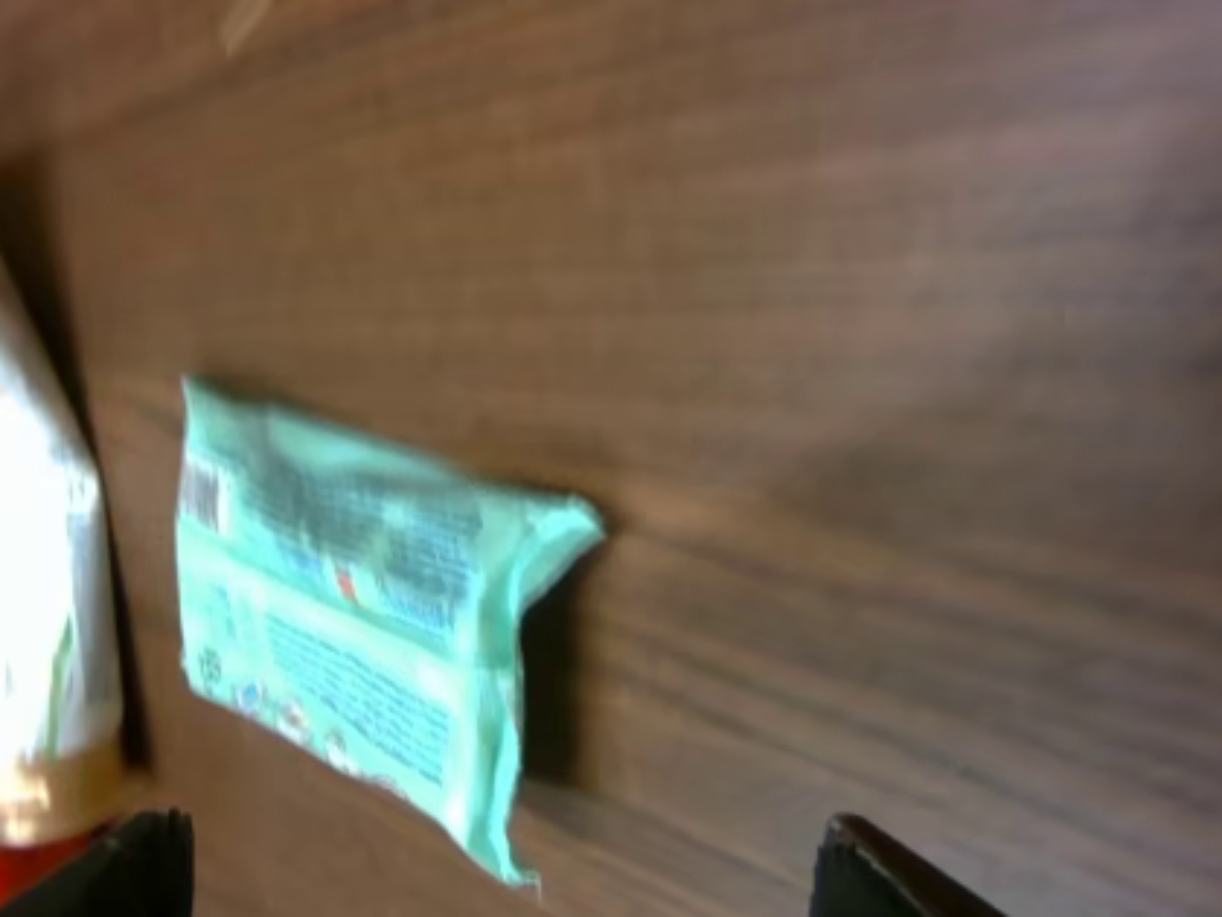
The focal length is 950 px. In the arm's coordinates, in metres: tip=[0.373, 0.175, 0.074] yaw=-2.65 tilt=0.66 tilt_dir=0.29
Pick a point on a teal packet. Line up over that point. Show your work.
Teal packet: pixel (368, 563)
Spot straight below the gripper: (810, 605)
Gap right in the image ≈ -0.082 m
Gap up in the image ≈ -0.004 m
Image right, in the arm's axes = (cos(yaw), sin(yaw)) = (cos(-2.65), sin(-2.65)) = (-0.882, -0.472)
Image up, in the arm's axes = (-sin(yaw), cos(yaw)) = (0.472, -0.882)
Move = gap right * image right + gap up * image up = -0.082 * (-0.882, -0.472) + (-0.004) * (0.472, -0.882) = (0.070, 0.042) m
Goal = tip + move = (0.373, 0.175) + (0.070, 0.042) = (0.443, 0.217) m
Distance to move = sqrt(0.070^2 + 0.042^2) = 0.082 m
Lined up before moving (within 0.02 m)? 0.082 >= 0.02, so no
